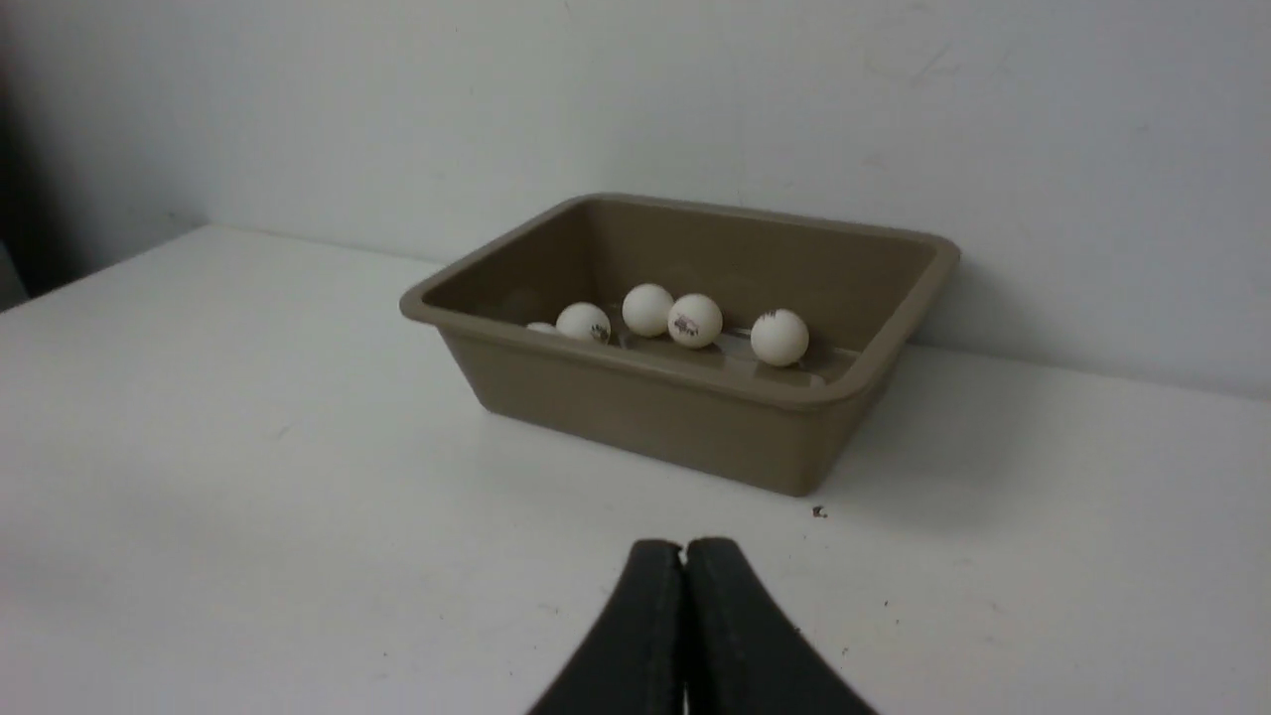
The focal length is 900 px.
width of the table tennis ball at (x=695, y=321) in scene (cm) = 4.0
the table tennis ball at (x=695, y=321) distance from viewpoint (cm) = 64.8
